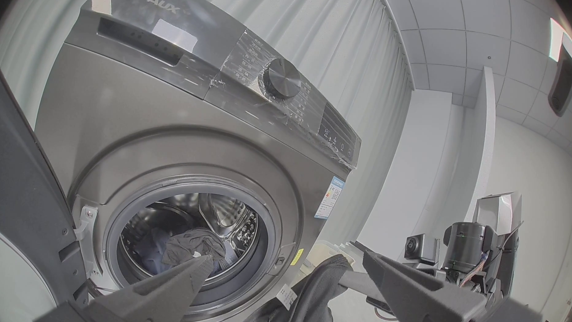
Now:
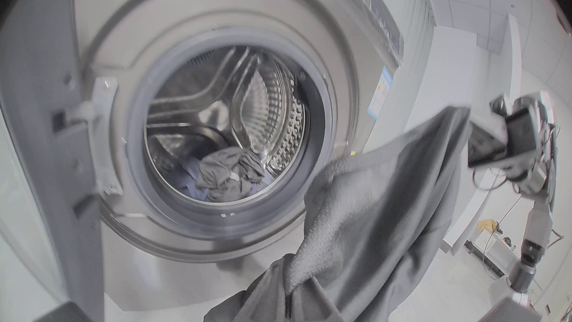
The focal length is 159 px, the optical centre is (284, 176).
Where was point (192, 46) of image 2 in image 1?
[149, 196]
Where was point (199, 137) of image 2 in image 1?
[171, 212]
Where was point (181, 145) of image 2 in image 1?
[154, 216]
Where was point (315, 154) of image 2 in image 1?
[263, 253]
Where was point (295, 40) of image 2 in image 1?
[236, 181]
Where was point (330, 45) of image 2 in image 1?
[272, 176]
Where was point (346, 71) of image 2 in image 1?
[289, 193]
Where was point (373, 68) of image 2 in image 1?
[320, 182]
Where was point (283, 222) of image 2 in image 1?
[233, 305]
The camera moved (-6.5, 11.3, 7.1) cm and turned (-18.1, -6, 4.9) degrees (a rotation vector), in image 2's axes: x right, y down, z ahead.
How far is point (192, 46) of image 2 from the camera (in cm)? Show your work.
In image 1: (149, 196)
Lens distortion: too large to triangulate
Depth ≈ 11.6 cm
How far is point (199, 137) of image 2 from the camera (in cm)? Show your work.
In image 1: (171, 212)
Lens distortion: too large to triangulate
Depth ≈ 43.4 cm
